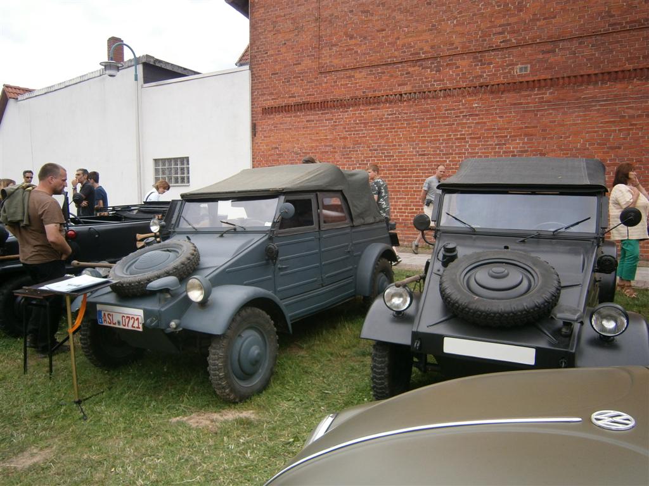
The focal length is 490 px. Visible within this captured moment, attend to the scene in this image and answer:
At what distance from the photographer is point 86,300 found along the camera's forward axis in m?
4.00

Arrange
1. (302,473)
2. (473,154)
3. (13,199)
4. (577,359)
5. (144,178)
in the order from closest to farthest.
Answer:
1. (302,473)
2. (577,359)
3. (13,199)
4. (473,154)
5. (144,178)

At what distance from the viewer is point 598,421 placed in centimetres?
149

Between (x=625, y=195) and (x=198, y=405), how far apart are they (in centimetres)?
574

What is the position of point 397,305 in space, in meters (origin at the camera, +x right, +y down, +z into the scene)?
(0.53, 0.46, 3.56)

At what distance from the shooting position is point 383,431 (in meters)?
1.72

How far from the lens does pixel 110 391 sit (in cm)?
418

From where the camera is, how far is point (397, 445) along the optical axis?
61.7 inches

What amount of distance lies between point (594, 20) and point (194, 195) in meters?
8.25

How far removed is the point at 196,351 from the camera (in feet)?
14.8

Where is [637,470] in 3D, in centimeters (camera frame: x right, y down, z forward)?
(78, 57, 121)

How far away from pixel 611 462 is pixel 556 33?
996 centimetres

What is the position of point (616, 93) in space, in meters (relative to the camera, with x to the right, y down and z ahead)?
(5.35, -2.75, 8.98)

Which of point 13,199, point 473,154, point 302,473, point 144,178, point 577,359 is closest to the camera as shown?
point 302,473

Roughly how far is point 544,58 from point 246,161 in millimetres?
7127

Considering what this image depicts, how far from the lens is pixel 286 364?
471cm

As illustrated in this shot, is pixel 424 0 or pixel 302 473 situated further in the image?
pixel 424 0

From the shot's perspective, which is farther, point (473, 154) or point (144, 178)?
point (144, 178)

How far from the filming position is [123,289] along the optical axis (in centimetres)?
392

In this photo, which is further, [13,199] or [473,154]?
[473,154]

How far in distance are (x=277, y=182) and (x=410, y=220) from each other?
20.5ft

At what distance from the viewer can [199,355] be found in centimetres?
498

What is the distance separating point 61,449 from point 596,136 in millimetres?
9611
